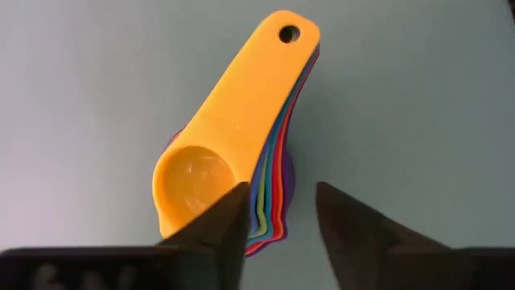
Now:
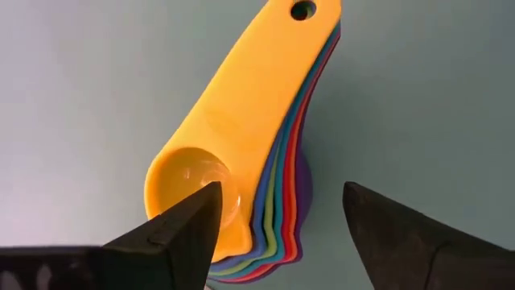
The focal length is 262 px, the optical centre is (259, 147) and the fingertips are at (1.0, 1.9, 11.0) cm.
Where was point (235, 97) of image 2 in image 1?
[234, 105]
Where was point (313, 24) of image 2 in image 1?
[297, 47]
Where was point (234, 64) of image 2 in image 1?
[234, 77]
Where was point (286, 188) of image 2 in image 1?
[275, 180]
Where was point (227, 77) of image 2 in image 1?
[227, 88]
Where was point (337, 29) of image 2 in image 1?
[317, 50]
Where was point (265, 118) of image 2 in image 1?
[259, 122]
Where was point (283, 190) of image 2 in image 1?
[272, 181]
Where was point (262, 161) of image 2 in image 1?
[256, 159]
